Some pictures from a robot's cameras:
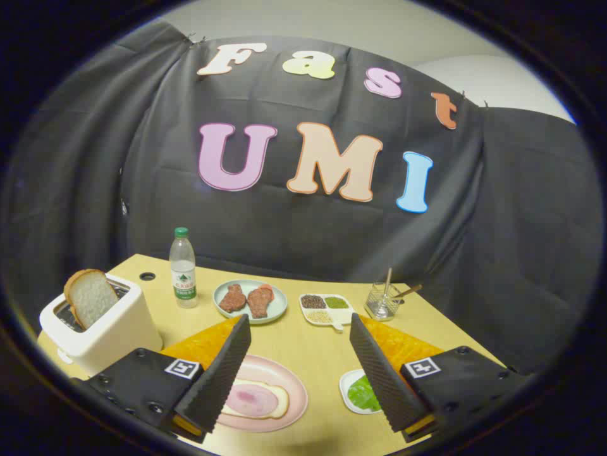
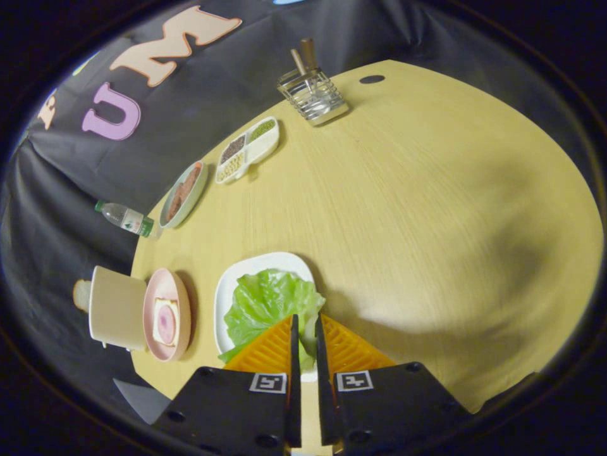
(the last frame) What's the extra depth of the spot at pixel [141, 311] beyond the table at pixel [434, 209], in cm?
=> 20.2 cm
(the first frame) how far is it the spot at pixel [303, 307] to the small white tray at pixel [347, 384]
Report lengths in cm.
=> 29.1 cm
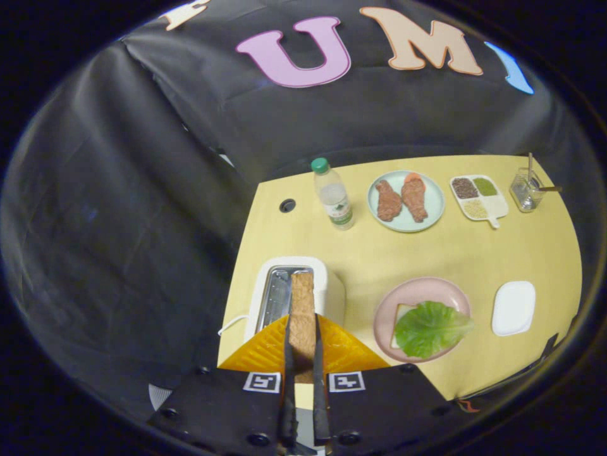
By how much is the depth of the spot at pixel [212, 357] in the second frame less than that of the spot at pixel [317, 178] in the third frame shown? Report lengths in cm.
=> 18.3 cm
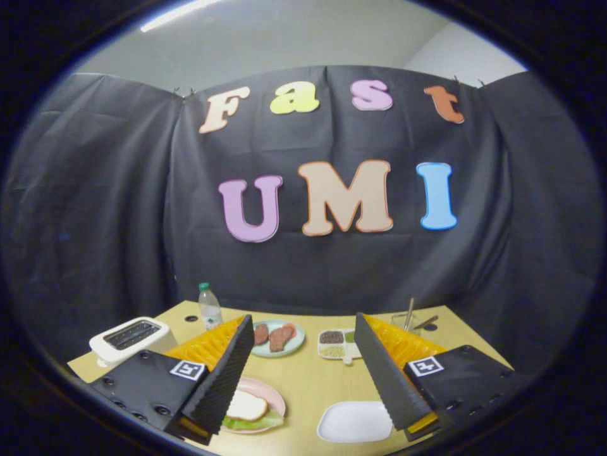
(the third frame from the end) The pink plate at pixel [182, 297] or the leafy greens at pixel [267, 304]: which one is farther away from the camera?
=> the pink plate
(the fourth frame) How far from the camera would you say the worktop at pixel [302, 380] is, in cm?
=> 36.2 cm
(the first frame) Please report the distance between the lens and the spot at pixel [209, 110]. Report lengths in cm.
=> 66.4 cm
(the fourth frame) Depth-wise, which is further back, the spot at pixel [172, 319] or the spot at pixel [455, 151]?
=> the spot at pixel [455, 151]
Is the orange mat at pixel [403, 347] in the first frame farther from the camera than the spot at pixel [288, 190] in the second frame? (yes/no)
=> no
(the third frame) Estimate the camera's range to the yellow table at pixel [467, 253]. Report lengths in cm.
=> 36.9 cm
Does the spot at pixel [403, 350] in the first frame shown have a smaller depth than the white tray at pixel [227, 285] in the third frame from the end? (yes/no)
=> yes
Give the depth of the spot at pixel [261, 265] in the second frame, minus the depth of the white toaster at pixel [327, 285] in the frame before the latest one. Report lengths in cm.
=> -7.3 cm
